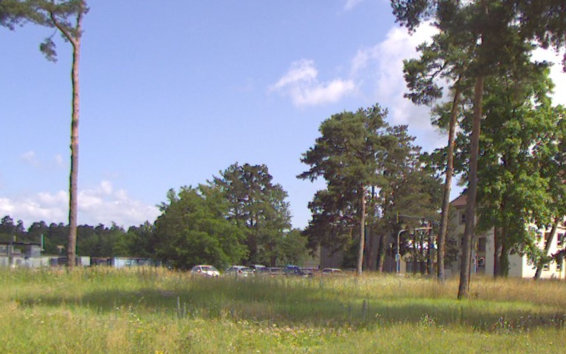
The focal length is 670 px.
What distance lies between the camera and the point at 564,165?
52.5m

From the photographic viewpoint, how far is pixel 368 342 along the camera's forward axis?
1107 cm

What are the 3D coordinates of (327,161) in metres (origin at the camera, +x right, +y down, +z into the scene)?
(3.43, -1.09, 52.26)

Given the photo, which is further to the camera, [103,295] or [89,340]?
[103,295]

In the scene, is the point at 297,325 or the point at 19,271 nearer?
the point at 297,325

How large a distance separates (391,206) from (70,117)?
43.8 meters

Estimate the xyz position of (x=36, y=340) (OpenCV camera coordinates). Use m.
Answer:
(-3.17, 2.01, 8.53)

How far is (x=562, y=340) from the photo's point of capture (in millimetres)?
11663

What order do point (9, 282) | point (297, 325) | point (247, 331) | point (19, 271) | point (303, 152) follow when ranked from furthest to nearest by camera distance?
point (303, 152)
point (19, 271)
point (9, 282)
point (297, 325)
point (247, 331)

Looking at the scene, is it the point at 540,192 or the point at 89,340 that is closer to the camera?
the point at 89,340

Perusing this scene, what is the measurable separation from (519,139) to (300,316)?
133ft

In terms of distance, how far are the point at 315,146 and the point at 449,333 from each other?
1632 inches

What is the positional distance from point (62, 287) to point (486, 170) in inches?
1418

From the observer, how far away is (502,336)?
1149 centimetres

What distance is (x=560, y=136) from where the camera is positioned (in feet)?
174

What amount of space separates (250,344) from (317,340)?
125cm

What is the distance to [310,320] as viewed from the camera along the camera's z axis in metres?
13.7

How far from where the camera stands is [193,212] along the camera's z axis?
73.2 meters

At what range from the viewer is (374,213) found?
7706cm

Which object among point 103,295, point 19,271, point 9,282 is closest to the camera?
point 103,295

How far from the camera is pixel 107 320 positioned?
43.6 ft

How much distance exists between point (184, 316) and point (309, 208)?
4358 centimetres

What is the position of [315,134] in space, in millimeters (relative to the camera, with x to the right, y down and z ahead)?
(2660, -3312, 55933)
